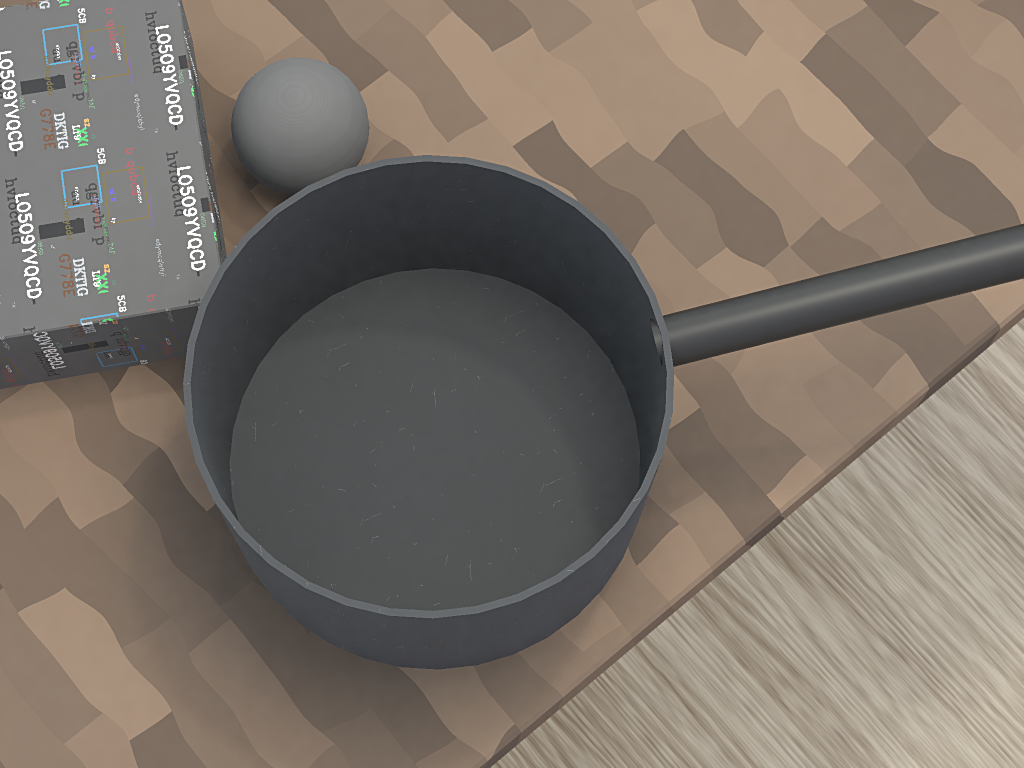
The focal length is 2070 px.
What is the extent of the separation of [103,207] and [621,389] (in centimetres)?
25.0

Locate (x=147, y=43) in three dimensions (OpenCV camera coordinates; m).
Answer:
(-0.168, -0.157, 0.953)

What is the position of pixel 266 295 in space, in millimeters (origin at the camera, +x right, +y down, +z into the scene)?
(-109, -39, 919)

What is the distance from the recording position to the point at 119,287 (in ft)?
3.00

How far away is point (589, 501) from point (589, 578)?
0.283ft

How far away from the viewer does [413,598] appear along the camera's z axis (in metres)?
0.93

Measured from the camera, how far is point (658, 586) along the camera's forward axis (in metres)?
0.93

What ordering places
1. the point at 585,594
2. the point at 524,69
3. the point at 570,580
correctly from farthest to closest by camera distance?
the point at 524,69 → the point at 585,594 → the point at 570,580

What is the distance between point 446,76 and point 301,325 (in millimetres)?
148

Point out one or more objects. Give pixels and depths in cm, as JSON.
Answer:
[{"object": "pot", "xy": [467, 397], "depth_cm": 95.8}]

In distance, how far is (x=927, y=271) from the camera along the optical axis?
841 millimetres

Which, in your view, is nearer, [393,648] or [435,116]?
[393,648]

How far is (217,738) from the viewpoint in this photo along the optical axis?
0.91 meters

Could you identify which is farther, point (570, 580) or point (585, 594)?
point (585, 594)

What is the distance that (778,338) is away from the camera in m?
0.85

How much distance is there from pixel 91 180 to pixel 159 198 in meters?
0.03

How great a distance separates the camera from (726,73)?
1.02m

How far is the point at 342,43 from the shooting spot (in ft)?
3.36
